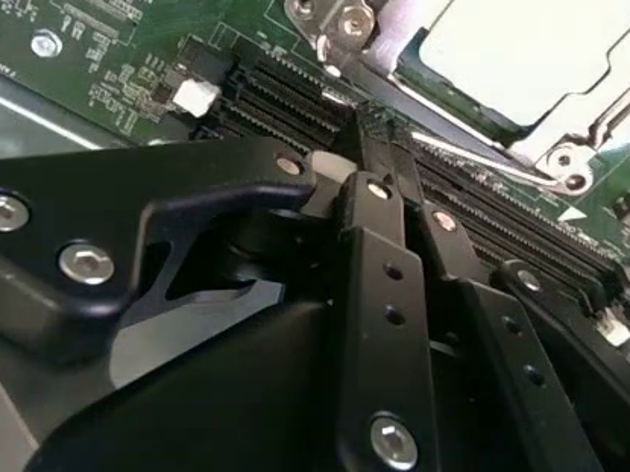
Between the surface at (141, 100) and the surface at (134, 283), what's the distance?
10.6 centimetres

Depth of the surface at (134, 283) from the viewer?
7.3 centimetres

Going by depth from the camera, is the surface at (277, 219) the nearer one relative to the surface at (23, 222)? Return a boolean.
false

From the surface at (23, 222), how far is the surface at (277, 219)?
4.4 centimetres

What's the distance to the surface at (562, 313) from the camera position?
11.2 centimetres

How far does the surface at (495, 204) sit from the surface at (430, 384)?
11.3 centimetres

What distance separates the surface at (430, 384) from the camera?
7.5 centimetres

